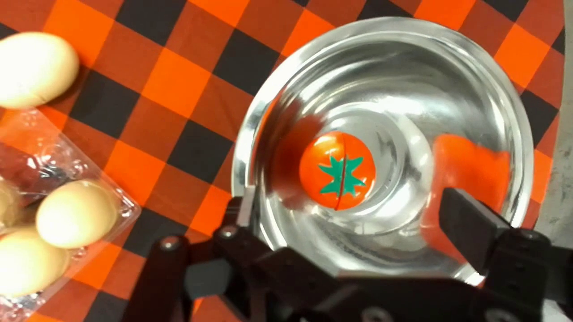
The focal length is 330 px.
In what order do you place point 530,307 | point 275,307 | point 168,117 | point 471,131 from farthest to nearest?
point 168,117, point 471,131, point 275,307, point 530,307

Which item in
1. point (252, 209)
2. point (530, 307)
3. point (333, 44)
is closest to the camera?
point (530, 307)

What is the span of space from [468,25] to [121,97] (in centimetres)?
28.9

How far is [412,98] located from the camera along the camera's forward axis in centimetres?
24.3

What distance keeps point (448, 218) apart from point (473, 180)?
10.6cm

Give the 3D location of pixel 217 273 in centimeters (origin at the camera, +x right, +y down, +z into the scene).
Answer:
(-2.4, 3.9, 11.4)

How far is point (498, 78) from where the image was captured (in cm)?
21.1

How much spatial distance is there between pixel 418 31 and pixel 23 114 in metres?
0.282

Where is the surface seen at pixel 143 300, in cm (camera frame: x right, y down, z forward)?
(-3.8, 3.6, 8.6)

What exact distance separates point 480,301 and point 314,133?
0.180m

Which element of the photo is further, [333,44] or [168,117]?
[168,117]

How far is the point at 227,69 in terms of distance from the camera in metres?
0.261

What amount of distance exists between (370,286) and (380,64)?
170 millimetres

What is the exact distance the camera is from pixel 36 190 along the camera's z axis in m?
0.248

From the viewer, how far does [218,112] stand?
0.265 metres

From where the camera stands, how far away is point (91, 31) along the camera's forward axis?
247mm

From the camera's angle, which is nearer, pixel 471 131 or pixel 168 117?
pixel 471 131

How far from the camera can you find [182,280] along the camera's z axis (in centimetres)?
9.3

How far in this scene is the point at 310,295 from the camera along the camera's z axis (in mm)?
82

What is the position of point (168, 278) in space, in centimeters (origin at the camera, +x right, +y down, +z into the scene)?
(-3.3, 3.3, 9.3)

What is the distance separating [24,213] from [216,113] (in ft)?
0.510

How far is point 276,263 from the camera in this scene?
0.094 metres

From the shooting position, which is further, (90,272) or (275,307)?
(90,272)
